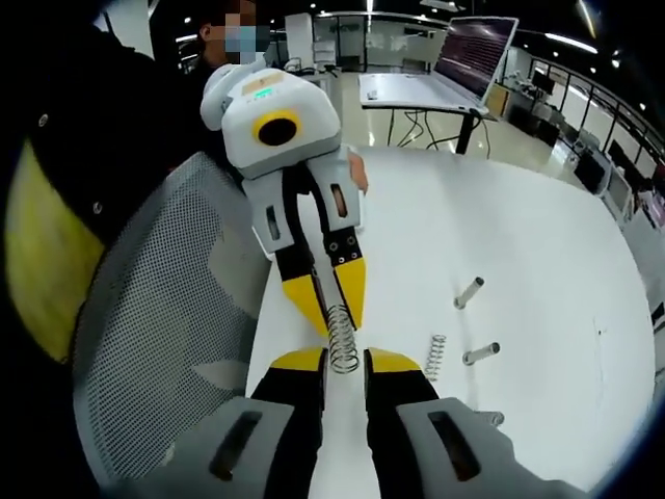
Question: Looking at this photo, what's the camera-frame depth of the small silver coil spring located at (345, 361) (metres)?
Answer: 0.117 metres

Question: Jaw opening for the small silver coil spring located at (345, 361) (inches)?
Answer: 0.6 inches

